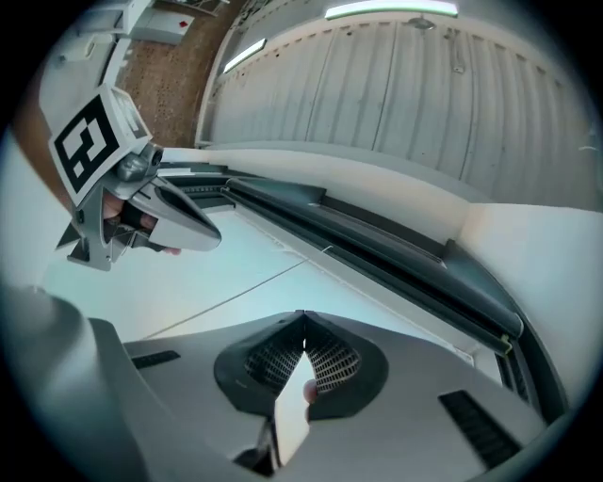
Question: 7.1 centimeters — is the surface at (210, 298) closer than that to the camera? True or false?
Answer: False

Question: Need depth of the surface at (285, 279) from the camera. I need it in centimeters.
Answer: 24.7 centimeters

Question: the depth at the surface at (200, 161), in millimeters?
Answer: 2089 millimeters

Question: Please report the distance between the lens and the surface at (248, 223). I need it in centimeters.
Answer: 40.9 centimeters

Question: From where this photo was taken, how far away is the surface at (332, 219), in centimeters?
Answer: 25.2 centimeters

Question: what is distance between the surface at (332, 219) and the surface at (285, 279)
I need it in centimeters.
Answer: 13.5 centimeters

